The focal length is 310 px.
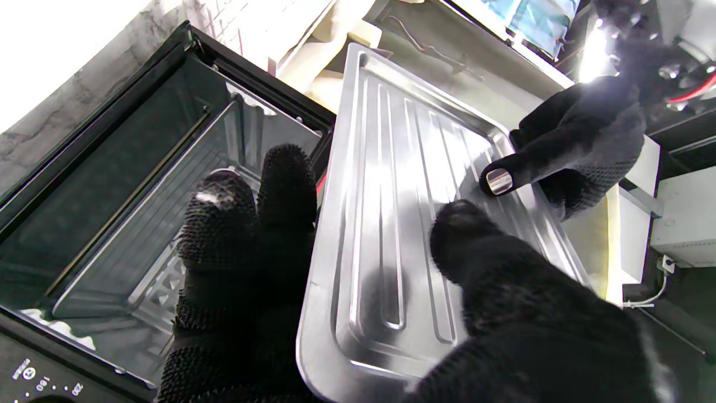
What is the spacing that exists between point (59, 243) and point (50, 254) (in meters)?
0.011

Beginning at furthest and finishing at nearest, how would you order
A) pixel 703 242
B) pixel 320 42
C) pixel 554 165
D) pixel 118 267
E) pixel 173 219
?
pixel 703 242 > pixel 320 42 > pixel 173 219 > pixel 118 267 > pixel 554 165

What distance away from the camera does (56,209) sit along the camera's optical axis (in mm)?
233

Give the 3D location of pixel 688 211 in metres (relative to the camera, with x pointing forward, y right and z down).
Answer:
(1.846, 2.080, 0.040)

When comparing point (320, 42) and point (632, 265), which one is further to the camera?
point (632, 265)

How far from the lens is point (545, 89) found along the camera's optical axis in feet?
4.152

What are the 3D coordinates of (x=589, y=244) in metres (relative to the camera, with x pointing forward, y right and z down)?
(0.922, 0.726, 0.120)

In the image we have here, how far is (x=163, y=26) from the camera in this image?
27.4 centimetres

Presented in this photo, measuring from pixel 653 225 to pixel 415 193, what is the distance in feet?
8.927

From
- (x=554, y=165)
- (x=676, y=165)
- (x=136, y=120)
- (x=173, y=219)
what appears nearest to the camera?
(x=554, y=165)

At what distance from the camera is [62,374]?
0.180 m

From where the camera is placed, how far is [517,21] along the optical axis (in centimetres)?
231.9

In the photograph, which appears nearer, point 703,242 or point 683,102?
point 683,102

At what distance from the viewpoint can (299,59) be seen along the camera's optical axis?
2.551 feet

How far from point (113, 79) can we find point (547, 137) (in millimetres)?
336

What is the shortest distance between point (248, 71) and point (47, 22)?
13.3 cm

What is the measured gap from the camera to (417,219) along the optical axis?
0.470ft

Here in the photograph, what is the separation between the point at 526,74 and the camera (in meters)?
1.272

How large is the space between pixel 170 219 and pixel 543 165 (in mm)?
396

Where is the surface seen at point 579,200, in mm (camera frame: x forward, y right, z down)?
(216, 162, -4)

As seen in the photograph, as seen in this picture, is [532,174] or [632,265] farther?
[632,265]

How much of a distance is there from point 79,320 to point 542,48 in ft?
9.694

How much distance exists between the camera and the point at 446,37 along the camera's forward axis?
1.222 meters
